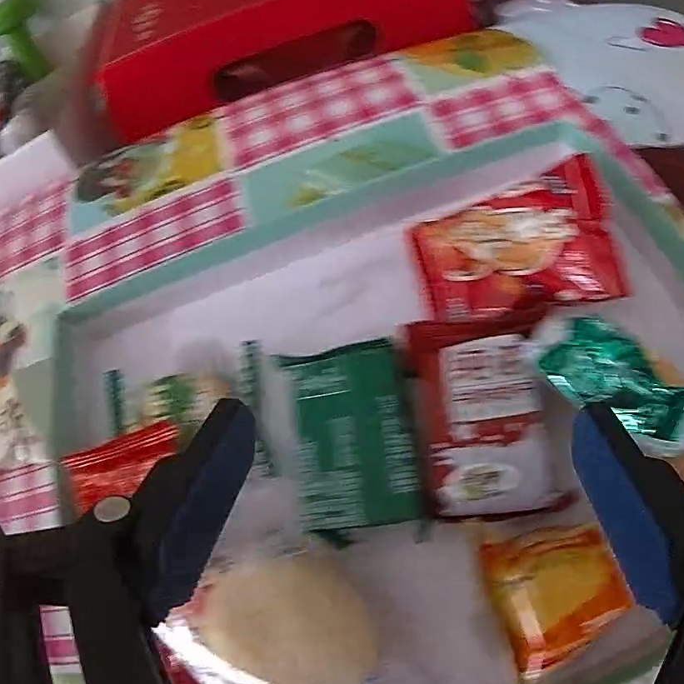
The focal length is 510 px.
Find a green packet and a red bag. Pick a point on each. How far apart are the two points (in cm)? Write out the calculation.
Green packet: at (355, 441), depth ≈ 17.3 cm
Red bag: at (531, 246), depth ≈ 20.5 cm
Offset in the image plane ≈ 9.8 cm
Depth offset = 20.5 - 17.3 = 3.2 cm
Distance = sqrt(offset in the image plane^2 + depth offset^2) = sqrt(9.8^2 + 3.2^2) = 10.3 cm
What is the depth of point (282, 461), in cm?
19.8
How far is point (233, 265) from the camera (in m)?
0.25
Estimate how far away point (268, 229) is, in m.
0.24
